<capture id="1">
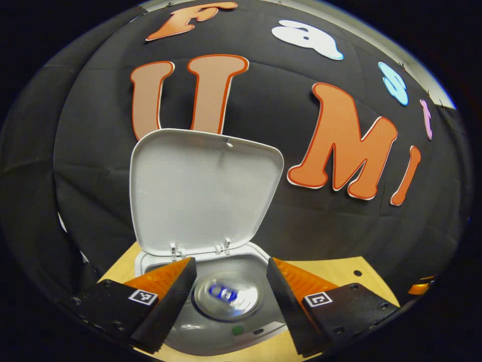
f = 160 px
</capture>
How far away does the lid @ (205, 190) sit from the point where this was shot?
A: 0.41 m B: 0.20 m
B
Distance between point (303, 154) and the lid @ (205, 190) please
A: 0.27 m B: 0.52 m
A
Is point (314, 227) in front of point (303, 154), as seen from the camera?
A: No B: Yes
A
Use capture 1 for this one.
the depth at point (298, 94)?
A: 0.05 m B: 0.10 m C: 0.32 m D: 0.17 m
C
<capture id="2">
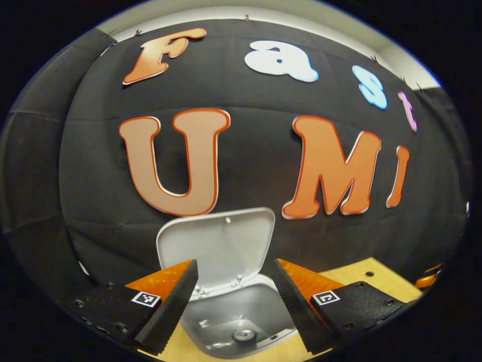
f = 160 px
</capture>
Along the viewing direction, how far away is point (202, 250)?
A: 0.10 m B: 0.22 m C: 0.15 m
B
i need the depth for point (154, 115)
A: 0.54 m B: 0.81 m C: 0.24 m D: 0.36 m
D
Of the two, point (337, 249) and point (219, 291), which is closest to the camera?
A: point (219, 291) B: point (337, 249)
A
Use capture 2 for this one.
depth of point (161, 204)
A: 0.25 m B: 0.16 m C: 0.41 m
C
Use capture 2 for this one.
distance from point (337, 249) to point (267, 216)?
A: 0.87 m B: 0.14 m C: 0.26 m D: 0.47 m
D
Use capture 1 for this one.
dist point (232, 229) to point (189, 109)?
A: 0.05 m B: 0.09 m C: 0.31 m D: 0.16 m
C
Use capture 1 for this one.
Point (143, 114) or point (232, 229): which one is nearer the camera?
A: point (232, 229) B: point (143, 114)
A
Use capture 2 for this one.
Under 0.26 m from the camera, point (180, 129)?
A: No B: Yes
A
